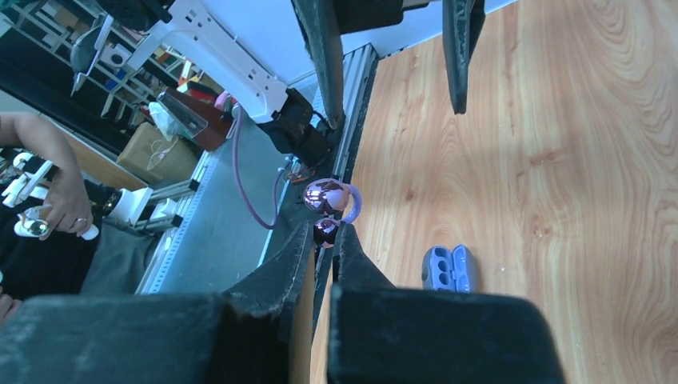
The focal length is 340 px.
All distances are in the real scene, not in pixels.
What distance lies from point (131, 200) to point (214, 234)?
0.50m

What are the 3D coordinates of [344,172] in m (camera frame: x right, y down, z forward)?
(0.015, -0.031, 0.606)

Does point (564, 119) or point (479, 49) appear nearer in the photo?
point (564, 119)

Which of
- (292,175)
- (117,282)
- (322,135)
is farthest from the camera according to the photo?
(117,282)

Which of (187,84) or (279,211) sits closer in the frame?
(279,211)

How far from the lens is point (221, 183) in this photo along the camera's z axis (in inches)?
34.44

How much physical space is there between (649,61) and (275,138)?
0.49 metres

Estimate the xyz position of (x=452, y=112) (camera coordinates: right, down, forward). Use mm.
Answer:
(176, -117, 518)

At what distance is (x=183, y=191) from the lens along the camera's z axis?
96.0 centimetres

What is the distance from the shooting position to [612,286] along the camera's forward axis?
0.963ft

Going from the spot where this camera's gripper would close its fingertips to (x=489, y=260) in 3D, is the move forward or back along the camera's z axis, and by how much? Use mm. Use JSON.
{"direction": "forward", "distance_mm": 220}

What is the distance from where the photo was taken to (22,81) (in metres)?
3.80

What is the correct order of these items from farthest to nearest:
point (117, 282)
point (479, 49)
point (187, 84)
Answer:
point (187, 84) → point (117, 282) → point (479, 49)

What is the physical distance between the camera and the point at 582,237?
1.071 feet

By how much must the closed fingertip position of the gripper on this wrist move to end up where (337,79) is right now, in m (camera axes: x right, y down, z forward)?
(0.007, -0.070, 0.012)

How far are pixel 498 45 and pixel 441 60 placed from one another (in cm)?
9.5

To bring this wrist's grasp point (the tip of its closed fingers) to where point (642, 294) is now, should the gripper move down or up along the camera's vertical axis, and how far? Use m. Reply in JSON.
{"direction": "down", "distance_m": 0.067}

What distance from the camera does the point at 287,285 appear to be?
0.262 feet

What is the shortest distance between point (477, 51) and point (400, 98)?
0.14 meters

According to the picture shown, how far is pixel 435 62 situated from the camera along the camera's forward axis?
23.78 inches

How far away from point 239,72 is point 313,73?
41.7 cm

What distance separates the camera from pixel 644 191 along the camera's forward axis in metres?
0.31

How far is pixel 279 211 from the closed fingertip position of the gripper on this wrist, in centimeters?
51.4

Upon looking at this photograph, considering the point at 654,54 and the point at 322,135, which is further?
the point at 322,135

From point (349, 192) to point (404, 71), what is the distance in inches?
22.27

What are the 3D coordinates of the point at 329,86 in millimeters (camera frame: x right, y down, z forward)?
(-3, -47, 157)

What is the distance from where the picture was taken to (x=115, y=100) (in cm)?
467.3
